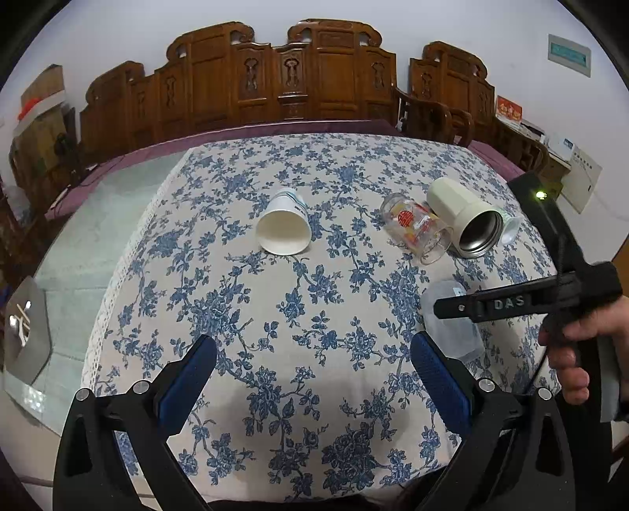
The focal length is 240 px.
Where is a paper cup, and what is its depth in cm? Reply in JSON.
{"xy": [282, 229], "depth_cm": 30.1}
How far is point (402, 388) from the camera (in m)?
0.208
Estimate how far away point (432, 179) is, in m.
0.498
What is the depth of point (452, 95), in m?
1.072
